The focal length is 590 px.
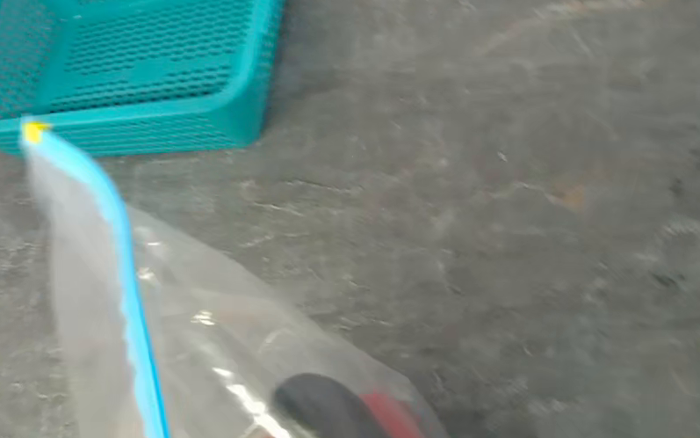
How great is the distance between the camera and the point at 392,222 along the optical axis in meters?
0.455

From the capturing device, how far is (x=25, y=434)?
0.442 meters

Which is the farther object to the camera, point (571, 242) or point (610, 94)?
point (610, 94)

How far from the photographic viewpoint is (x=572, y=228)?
430mm

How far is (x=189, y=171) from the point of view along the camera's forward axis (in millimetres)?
516

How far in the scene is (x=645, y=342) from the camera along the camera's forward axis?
397mm

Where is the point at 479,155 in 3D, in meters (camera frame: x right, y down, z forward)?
(0.085, -0.045, 0.464)

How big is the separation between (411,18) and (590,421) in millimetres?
307

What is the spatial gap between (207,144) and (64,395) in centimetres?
22.9

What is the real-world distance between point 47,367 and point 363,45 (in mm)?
376

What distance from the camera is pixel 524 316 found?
0.414 meters

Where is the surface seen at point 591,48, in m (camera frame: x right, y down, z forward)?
(0.161, -0.116, 0.481)

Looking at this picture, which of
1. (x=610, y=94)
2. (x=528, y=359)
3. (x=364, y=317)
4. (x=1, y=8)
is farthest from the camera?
(x=1, y=8)

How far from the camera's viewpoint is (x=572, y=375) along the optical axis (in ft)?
1.299

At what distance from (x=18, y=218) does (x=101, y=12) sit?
257 millimetres

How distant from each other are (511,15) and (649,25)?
86 mm

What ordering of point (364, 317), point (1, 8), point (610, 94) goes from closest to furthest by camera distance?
1. point (364, 317)
2. point (610, 94)
3. point (1, 8)

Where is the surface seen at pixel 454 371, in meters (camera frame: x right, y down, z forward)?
(0.057, 0.086, 0.407)

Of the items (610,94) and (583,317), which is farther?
(610,94)

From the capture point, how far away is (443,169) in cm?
46.5

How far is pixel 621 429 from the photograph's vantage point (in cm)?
38.1

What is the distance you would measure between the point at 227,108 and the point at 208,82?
14.2cm

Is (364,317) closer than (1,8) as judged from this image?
Yes
